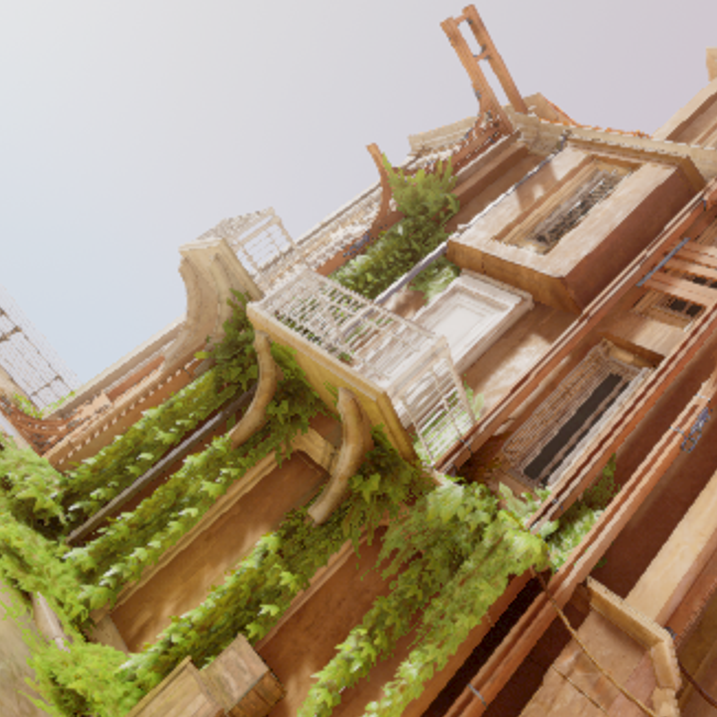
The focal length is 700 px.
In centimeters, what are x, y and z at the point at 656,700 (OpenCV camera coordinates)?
(339, 375, 835)

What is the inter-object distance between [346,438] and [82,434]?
7.64 m

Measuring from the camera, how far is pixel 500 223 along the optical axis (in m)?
13.3

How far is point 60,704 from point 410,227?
9.78 m

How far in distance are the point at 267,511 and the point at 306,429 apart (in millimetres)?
1278

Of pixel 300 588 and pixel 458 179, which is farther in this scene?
pixel 458 179

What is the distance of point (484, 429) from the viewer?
10281 millimetres

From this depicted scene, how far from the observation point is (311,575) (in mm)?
9794

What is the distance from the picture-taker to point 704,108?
1422 centimetres

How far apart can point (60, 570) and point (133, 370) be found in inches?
300

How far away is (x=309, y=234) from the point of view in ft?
64.4

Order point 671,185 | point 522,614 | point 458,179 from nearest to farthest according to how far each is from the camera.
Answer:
point 522,614 → point 671,185 → point 458,179

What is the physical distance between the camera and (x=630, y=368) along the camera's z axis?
35.2 feet

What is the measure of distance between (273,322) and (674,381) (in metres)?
6.01

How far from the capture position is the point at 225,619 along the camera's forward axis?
9.67 meters

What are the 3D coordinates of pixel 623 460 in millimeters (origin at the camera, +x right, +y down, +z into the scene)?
(3558, 1314, 9401)

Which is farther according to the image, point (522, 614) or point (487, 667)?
point (522, 614)

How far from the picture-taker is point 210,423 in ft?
40.6

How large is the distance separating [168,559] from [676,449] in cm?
729

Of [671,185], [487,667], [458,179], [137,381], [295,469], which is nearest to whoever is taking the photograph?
[487,667]

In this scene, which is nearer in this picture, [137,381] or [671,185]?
[671,185]

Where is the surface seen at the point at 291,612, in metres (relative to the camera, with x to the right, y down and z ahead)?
(-0.77, 3.09, 9.78)

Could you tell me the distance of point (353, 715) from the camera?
827cm
